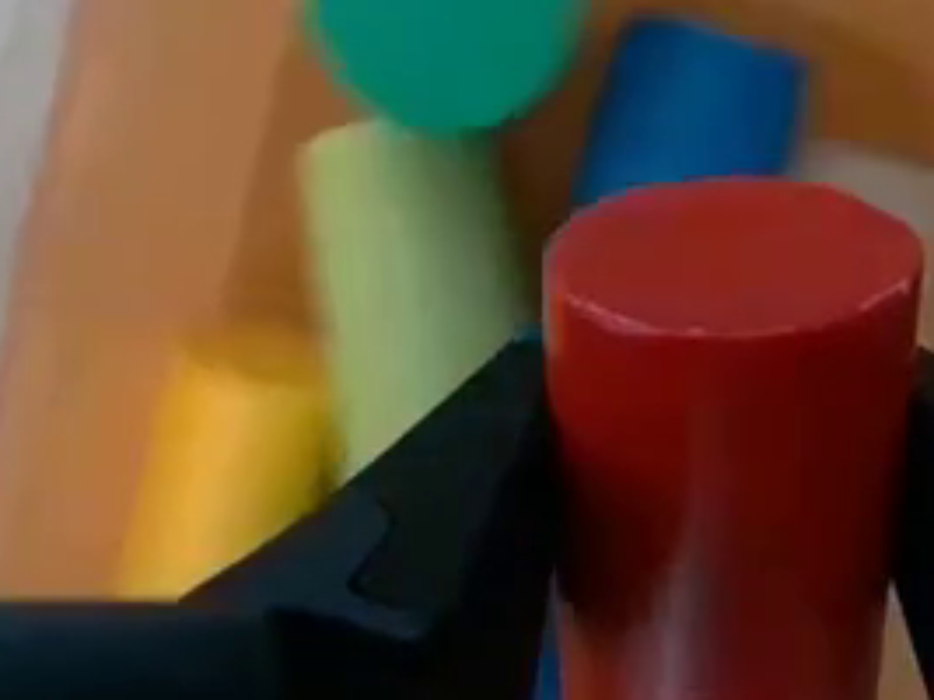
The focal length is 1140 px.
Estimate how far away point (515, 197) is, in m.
0.19
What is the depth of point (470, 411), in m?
0.09
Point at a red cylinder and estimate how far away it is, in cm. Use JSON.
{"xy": [725, 439], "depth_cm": 7.6}
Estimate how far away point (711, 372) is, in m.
0.07
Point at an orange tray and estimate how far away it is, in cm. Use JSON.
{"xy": [166, 22], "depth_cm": 18.4}
